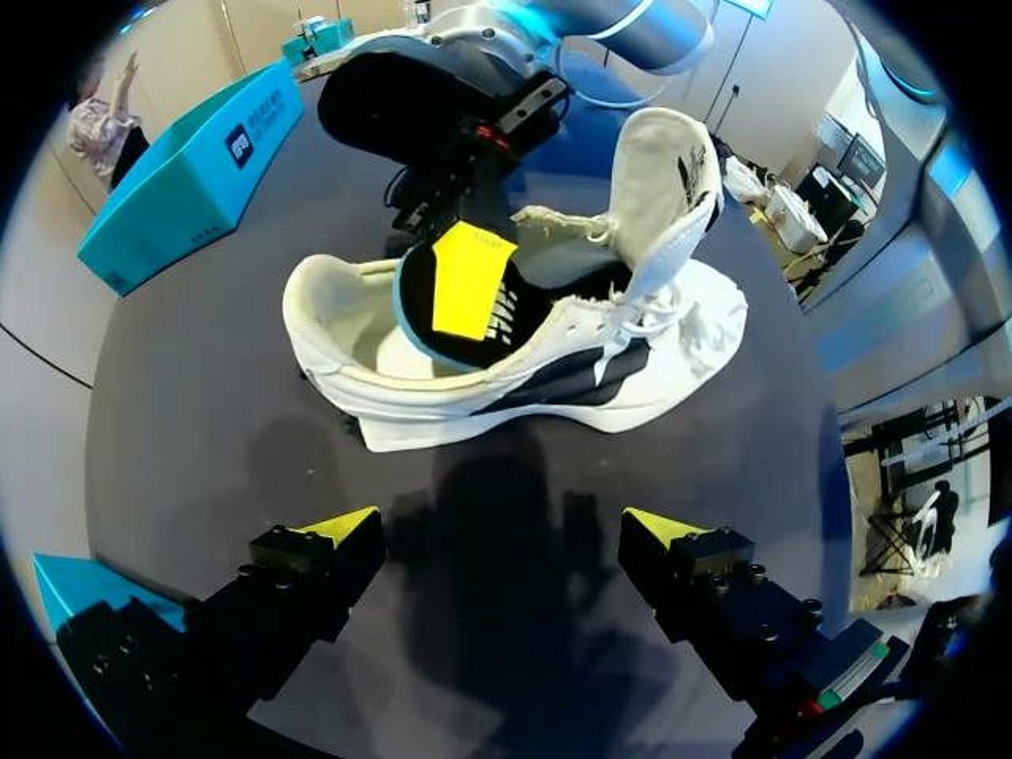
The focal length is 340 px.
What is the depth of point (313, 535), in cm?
6.8
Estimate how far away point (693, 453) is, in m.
0.21
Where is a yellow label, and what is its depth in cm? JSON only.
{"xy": [460, 283], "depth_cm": 11.3}
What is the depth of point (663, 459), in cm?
20.7
